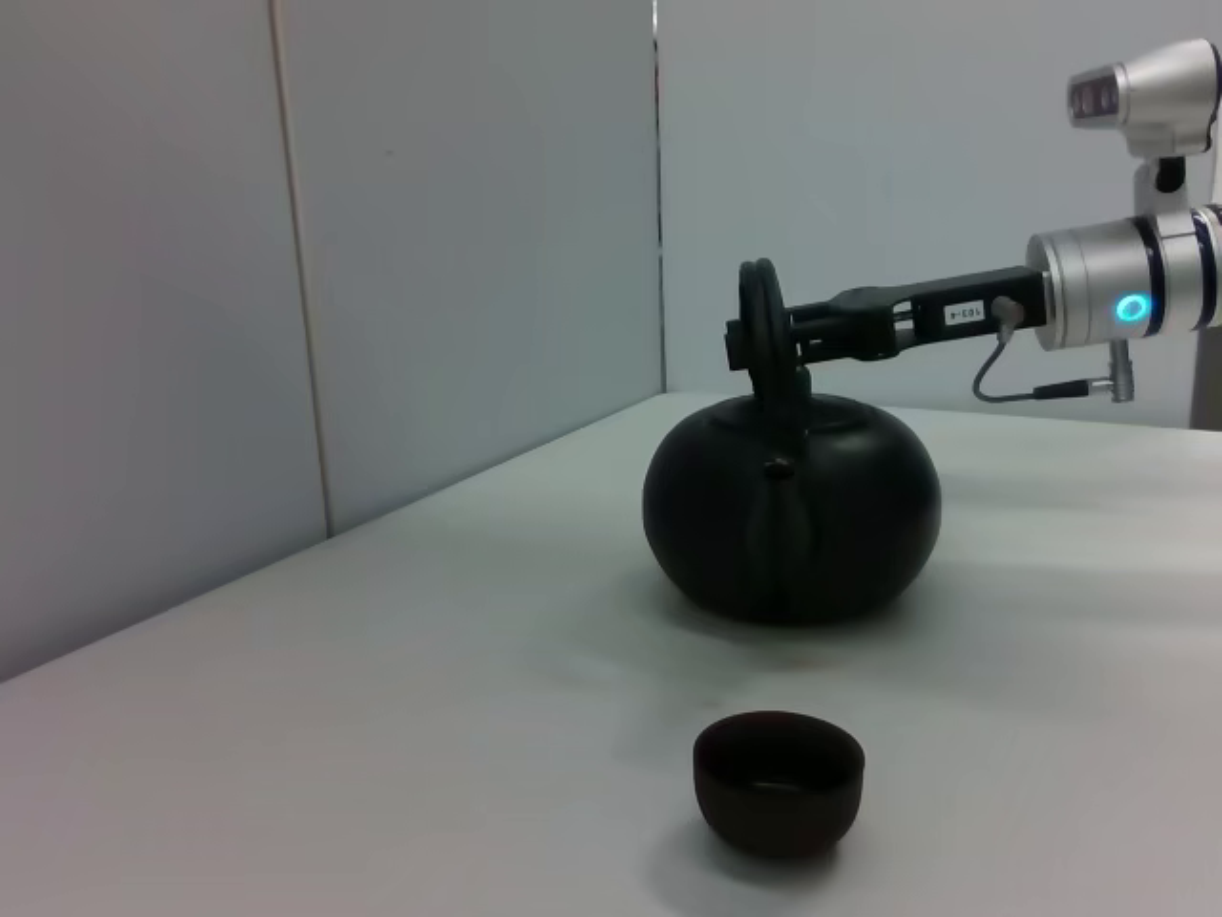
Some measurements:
| the tiny black cup real width | 4.8 cm. |
| camera-to-tiny black cup distance | 37.7 cm. |
